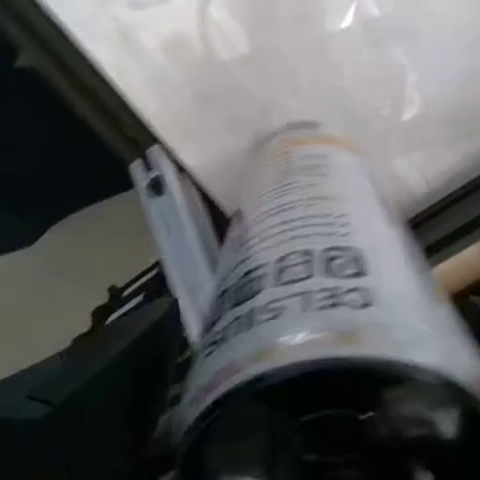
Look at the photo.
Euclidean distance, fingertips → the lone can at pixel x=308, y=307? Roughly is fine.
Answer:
39 mm
